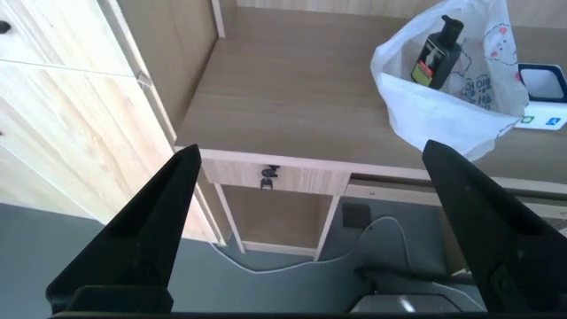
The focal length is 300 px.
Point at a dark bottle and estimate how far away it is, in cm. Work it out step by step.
Location: (439, 54)
Opposite edges: (425, 45), (456, 60)
Apparent size = √((456 - 425)² + (60 - 45)²) = 34 px
True size ≈ 6.2 cm
Distance from the camera = focal length × true size / apparent size = 300 × 6.2 / 34 = 54.7 cm
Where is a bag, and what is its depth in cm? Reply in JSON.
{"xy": [462, 115], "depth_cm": 44.2}
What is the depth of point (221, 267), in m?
1.096
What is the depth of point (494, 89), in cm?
52.8
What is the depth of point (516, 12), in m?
0.720
